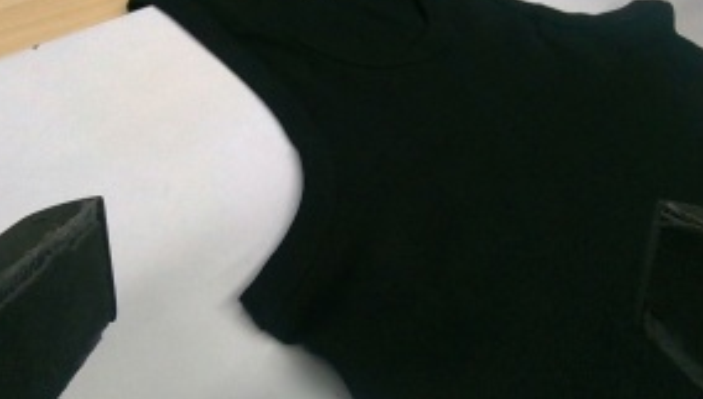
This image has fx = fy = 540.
Would you say the spot at (278, 53) sits under 20cm away from the camera?
Answer:
Nope.
Who is nearer to the camera, the spot at (238, 169) or the spot at (21, 261)?
Answer:
The spot at (21, 261) sits closer.
What's the range from the camera to the spot at (176, 112)?
Answer:
Approximately 27.9cm.
Give me the range from the camera to the spot at (335, 107).
Answer:
The depth is 29.6cm.
